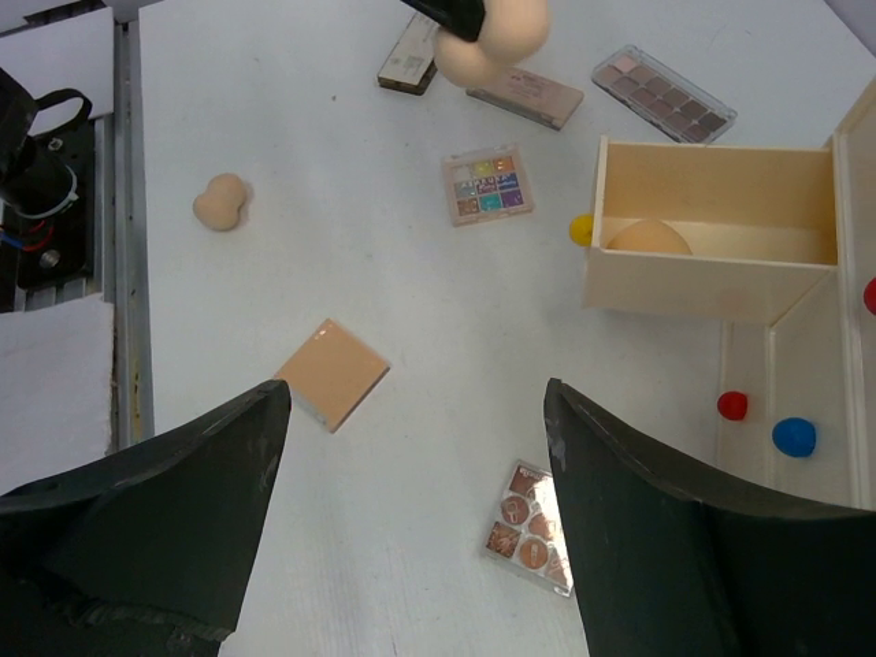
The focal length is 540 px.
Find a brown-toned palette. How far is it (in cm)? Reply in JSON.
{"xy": [646, 85], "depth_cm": 50.0}
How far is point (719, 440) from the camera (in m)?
0.373
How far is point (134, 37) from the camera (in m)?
0.645
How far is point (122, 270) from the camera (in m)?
0.504
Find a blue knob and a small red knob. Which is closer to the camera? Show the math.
Blue knob: at (795, 431), depth ≈ 25.1 cm
Small red knob: at (731, 403), depth ≈ 34.1 cm
Comparison: 25.1 < 34.1
Answer: blue knob
